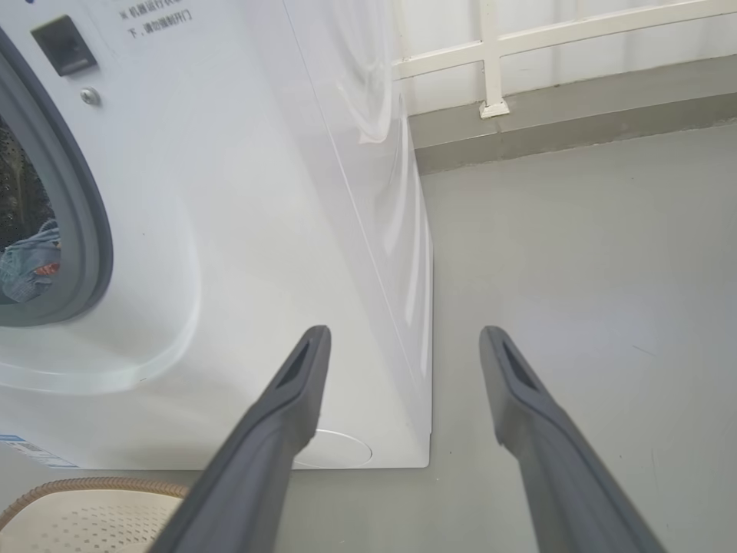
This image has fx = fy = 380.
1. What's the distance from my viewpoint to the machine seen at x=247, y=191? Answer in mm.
Roughly 184 mm
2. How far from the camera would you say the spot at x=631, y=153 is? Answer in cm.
Roughly 73.9 cm
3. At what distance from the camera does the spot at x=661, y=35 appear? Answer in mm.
Roughly 783 mm
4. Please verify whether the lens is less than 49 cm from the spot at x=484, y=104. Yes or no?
No
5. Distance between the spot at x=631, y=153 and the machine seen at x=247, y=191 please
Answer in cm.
Roughly 84.9 cm
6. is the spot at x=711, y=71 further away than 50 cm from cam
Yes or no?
Yes
